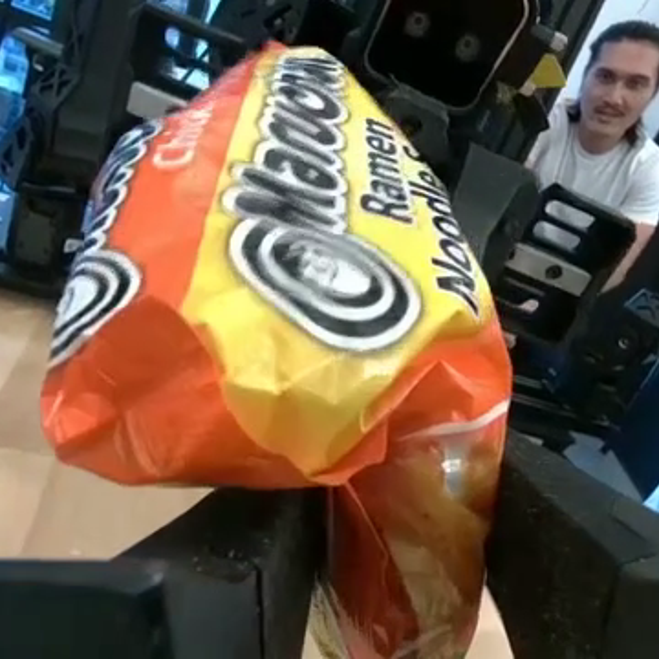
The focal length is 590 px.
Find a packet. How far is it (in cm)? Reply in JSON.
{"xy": [282, 356], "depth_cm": 6.9}
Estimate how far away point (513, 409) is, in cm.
67.5
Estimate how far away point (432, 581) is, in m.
0.089
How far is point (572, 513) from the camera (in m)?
0.068
